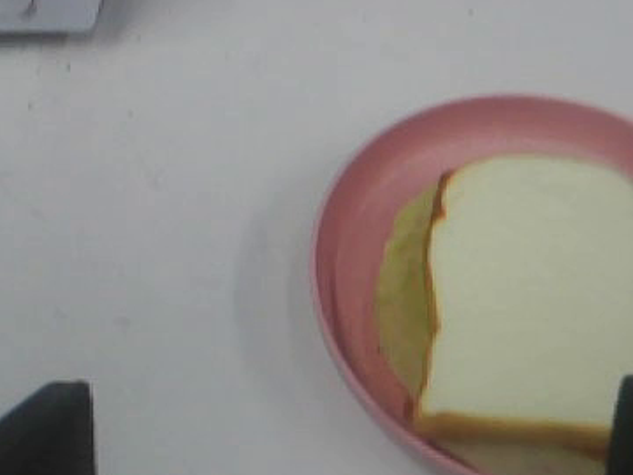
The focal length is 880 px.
what depth is point column 269, row 210 at
No need to be exact.
18 inches
Point column 130, row 81 farther than point column 551, row 247 by? No need to be exact.
5 inches
Of point column 484, row 389 and point column 181, row 118, which has the smaller depth?
Point column 484, row 389
please estimate depth for point column 458, row 358
No need to be exact.
14 inches
